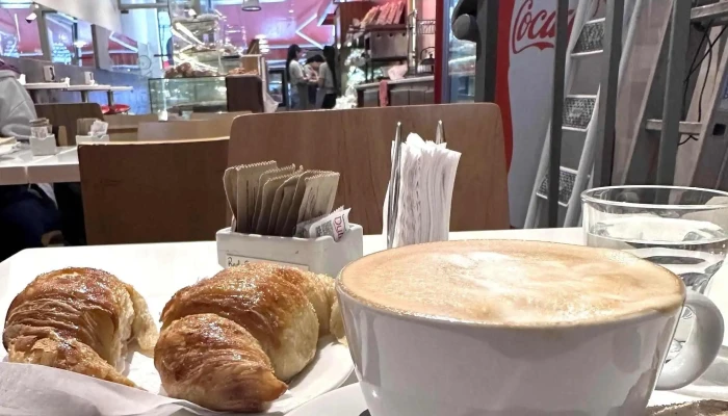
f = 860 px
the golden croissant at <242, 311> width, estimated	0.06 m
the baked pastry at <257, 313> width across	0.07 m
